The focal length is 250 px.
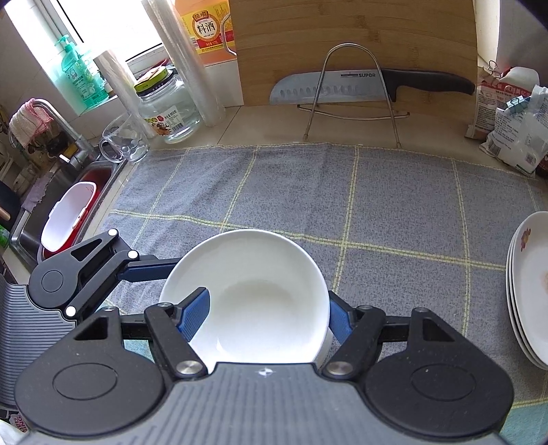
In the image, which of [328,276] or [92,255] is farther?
[328,276]

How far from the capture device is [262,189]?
34.6 centimetres

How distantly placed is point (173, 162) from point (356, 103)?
333 millimetres

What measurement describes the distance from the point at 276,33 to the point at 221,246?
1.047ft

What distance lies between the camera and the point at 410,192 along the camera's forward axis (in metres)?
0.28

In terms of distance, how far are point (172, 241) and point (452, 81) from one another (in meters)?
0.44

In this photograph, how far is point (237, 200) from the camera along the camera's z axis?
1.145 ft

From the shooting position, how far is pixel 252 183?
0.36 meters

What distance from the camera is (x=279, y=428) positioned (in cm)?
3.7

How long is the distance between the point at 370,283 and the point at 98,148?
79.6 centimetres

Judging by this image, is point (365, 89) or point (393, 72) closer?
point (393, 72)

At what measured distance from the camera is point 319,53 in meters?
0.28

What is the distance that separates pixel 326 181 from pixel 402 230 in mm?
119

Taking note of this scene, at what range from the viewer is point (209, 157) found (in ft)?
1.34

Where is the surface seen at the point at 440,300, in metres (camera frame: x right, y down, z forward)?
(0.180, 0.068, 0.208)

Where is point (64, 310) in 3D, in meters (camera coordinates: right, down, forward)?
(-0.128, 0.049, 0.119)

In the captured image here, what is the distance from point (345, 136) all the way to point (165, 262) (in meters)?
0.32

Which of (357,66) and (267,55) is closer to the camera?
(357,66)

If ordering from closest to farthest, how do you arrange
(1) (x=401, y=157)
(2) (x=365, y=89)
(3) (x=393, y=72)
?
(3) (x=393, y=72) → (2) (x=365, y=89) → (1) (x=401, y=157)

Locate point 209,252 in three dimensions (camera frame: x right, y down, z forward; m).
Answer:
(-0.036, 0.012, 0.162)

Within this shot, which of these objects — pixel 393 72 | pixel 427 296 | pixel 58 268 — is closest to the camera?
pixel 58 268

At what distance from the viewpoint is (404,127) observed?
335mm

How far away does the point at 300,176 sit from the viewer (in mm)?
336
